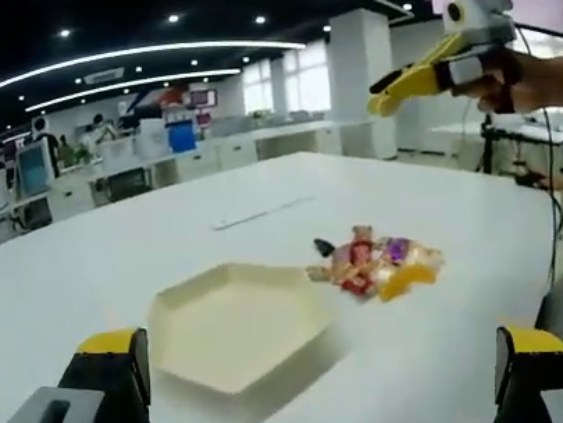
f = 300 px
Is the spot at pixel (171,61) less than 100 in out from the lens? no
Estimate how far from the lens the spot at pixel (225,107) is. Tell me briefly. The spot at pixel (225,107) has a depth from the camera of 6073 mm.
